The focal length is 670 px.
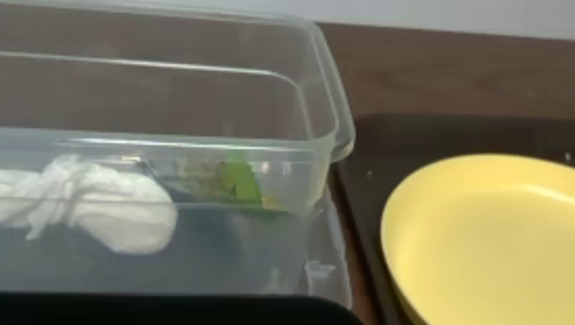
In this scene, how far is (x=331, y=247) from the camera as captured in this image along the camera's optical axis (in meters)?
0.355

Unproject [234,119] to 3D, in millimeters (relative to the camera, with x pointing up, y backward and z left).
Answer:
(25, -387, 30)

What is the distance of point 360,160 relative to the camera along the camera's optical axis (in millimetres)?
430

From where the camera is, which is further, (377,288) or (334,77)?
(377,288)

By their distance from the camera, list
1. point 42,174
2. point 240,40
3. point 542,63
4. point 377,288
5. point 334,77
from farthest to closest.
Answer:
point 542,63
point 240,40
point 377,288
point 334,77
point 42,174

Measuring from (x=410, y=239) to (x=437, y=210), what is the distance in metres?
0.033

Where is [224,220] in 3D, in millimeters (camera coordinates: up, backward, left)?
(-23, -272, 25)

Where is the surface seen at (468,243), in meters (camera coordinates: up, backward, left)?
(-0.044, -0.370, -0.100)

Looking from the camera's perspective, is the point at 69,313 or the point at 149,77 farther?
the point at 149,77

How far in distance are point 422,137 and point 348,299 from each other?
164mm

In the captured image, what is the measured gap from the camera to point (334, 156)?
0.860ft

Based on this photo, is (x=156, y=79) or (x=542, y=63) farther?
(x=542, y=63)

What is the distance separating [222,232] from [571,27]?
0.505 metres

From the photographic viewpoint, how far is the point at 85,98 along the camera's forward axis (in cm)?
37.2

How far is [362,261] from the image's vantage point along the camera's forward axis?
0.354 metres

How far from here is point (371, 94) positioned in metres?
0.513

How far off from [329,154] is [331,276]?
10.0 centimetres

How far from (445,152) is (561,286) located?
0.125 metres

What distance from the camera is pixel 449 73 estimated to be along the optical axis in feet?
1.837

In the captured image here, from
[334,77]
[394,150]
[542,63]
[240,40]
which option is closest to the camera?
[334,77]

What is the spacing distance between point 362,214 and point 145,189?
158 mm

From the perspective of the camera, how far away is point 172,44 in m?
0.358

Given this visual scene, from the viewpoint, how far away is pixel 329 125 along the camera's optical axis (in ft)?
0.914
